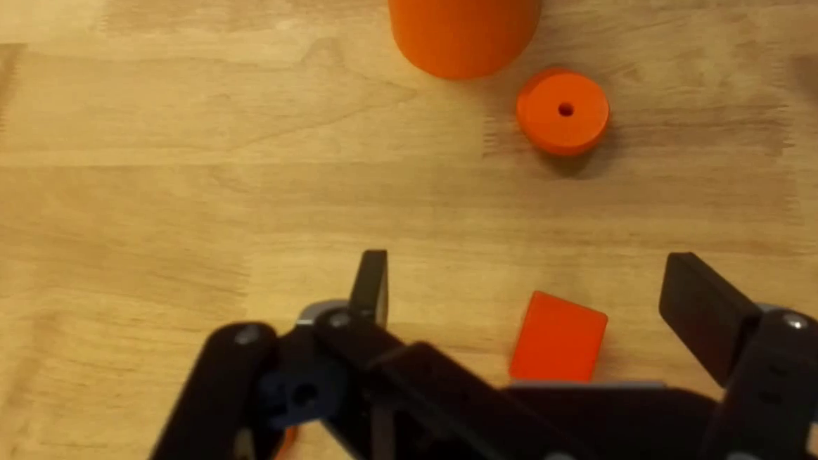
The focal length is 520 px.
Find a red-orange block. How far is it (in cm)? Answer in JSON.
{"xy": [562, 330], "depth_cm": 18.6}
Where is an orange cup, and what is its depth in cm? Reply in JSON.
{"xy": [465, 1], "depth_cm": 21.0}
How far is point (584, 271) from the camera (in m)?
0.223
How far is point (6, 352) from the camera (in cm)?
24.9
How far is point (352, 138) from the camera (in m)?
0.255
